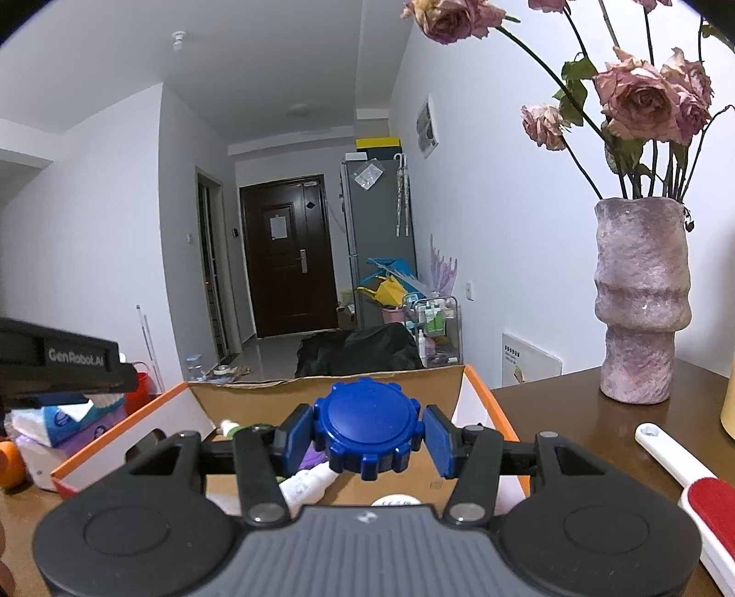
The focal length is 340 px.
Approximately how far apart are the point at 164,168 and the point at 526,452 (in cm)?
303.8

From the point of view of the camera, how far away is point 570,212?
0.777 m

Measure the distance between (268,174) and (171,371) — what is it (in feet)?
9.996

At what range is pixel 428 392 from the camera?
34.7 cm

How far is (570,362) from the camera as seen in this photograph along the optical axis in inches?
34.58

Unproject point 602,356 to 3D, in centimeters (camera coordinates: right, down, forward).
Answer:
(59.6, 6.2, 72.5)

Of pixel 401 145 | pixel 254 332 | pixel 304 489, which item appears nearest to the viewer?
pixel 304 489

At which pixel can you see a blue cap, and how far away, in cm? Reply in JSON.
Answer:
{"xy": [367, 424], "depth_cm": 13.0}

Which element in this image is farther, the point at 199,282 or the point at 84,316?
the point at 199,282

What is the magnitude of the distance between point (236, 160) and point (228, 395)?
4.715 m

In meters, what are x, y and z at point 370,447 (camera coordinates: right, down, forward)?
(0.001, 0.043, 0.123)

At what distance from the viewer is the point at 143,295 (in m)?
2.248

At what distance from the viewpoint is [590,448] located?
26.2 cm

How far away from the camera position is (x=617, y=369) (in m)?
0.334

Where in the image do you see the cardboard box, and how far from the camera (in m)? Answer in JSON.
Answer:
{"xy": [298, 392], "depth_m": 0.360}

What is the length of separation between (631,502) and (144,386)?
2901 mm

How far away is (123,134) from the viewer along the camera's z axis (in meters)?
1.954

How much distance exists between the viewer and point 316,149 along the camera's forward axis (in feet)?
13.603

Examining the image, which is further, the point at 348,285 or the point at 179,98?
the point at 348,285
